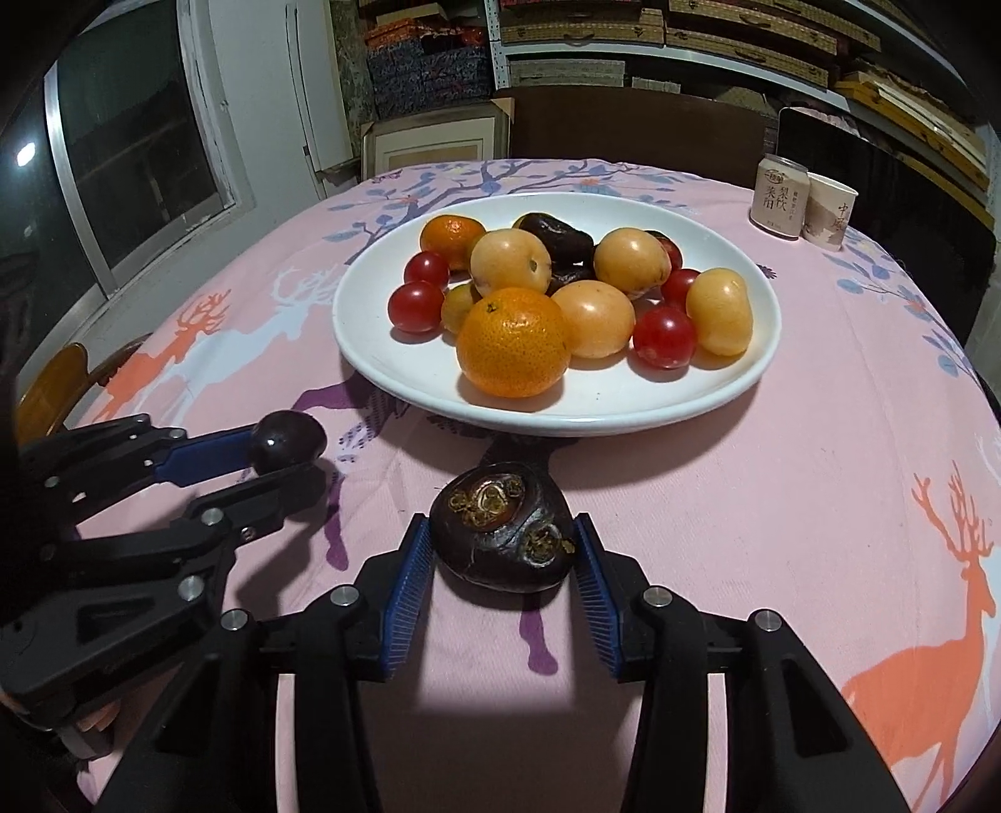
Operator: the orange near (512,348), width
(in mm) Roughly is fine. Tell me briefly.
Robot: Width-wise, the orange near (512,348) comes in at 44 millimetres.
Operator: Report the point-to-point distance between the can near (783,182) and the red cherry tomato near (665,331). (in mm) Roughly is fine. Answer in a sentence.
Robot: Going straight from the can near (783,182) to the red cherry tomato near (665,331) covers 328 millimetres.
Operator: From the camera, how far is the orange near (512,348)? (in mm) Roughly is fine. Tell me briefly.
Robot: The depth at the orange near (512,348) is 141 millimetres.
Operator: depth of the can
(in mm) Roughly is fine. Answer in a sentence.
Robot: The camera's distance to the can comes out to 262 millimetres.
